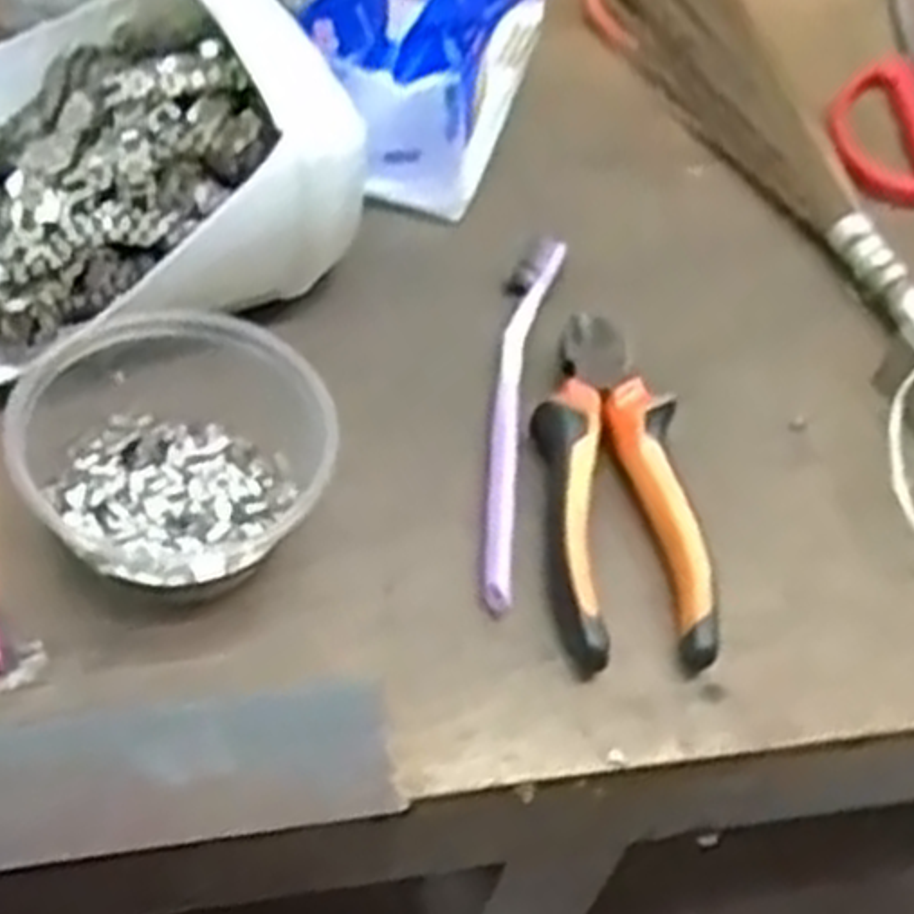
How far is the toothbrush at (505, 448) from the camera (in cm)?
54.4
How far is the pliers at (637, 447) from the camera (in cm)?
52.2
